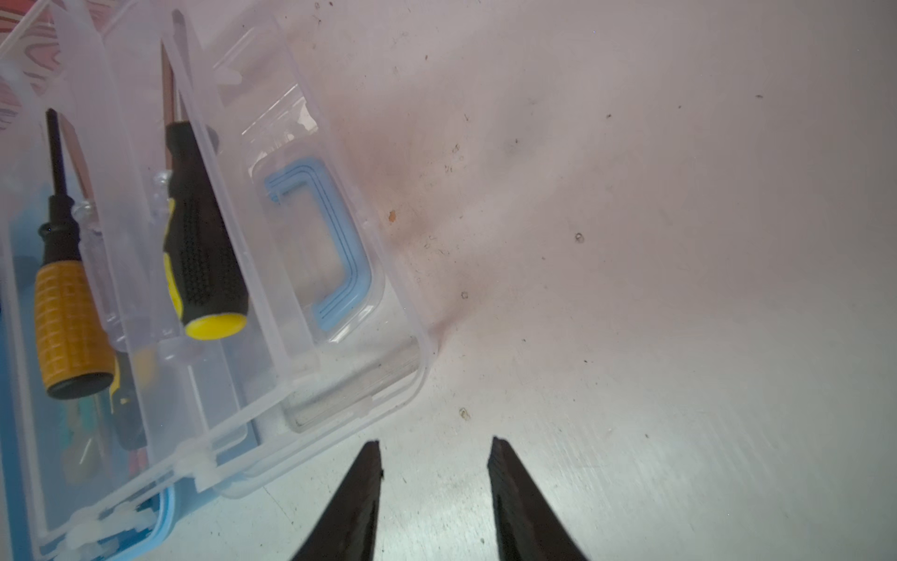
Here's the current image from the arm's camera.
- Is the blue handle @ (306,172) still farther away than 9.6 centimeters along the line the tool tip is pointing? Yes or no?
- Yes
- how to center the jaws on the screwdriver @ (207,287)? left or right, up or down, how much
- 8.0 centimeters to the left / 3.3 centimeters up
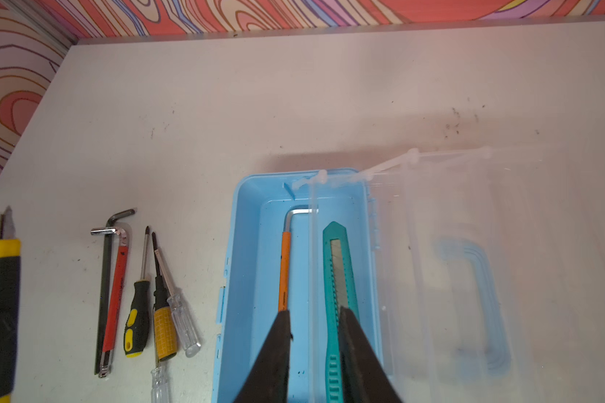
- Is the black-and-yellow screwdriver @ (136,332) still farther away than 10 centimeters along the line the tool tip is pointing? Yes or no?
- Yes
- how to center the jaws on the black-and-yellow screwdriver @ (136,332)? left or right, up or down, how much
- 21.3 centimeters to the left / 20.3 centimeters down
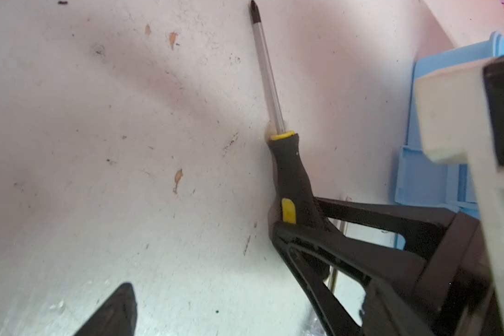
- Is the black-and-yellow screwdriver @ (293,181) still farther away than 20 centimeters along the line the tool tip is pointing? Yes or no?
- No
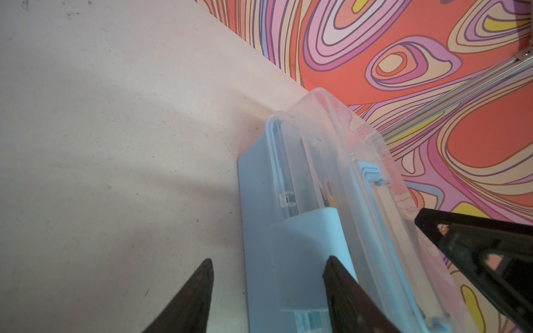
- Is the lid @ (358,189) still farther away than 2 centimeters along the line the tool tip is pointing? Yes or no?
- Yes
